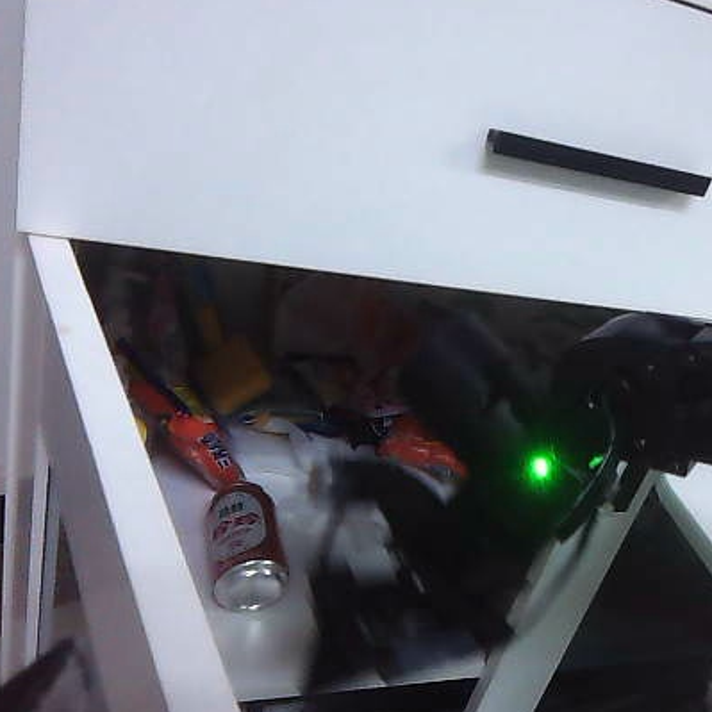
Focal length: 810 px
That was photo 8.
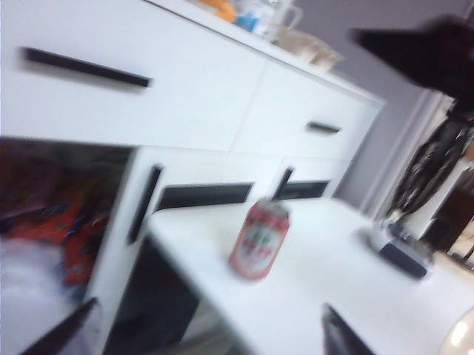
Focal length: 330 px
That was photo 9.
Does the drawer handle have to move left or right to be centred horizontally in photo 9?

right

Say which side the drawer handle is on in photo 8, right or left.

right

